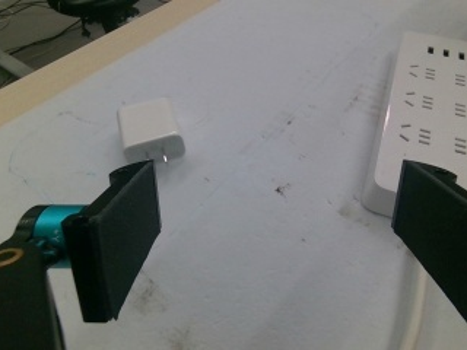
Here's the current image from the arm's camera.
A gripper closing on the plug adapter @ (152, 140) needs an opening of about 4.4 cm.
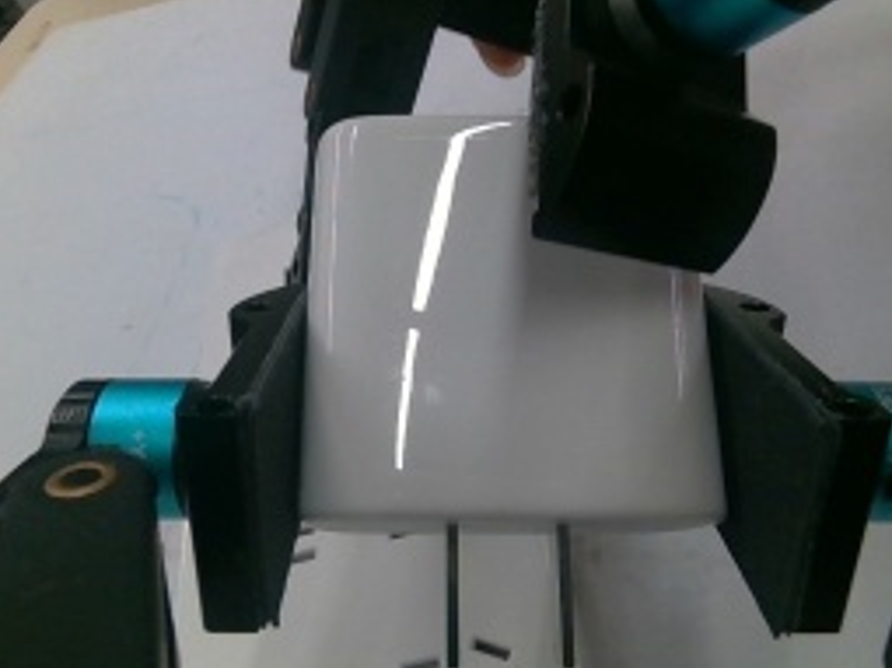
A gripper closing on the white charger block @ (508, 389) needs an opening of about 4.9 cm.
